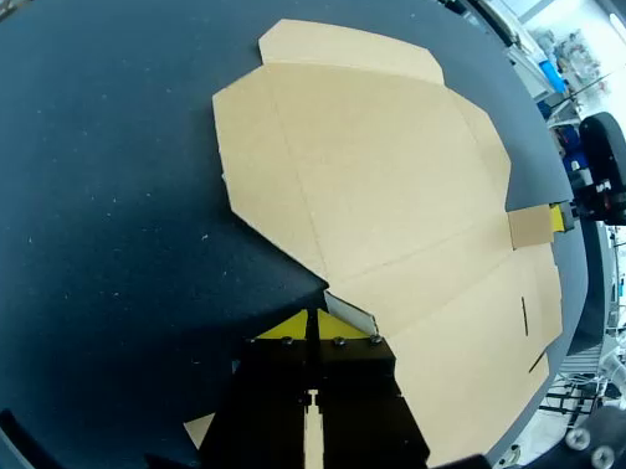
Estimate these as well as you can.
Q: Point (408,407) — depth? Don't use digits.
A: Six centimetres.
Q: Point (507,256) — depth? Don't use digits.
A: Nineteen centimetres.
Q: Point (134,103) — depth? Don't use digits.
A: Eleven centimetres.
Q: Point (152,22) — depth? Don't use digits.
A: Twelve centimetres.
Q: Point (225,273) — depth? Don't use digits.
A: Eleven centimetres.
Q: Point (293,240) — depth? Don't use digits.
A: Twelve centimetres.
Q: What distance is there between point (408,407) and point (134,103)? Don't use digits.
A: Eighteen centimetres.
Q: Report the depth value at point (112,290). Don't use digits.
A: Nine centimetres.
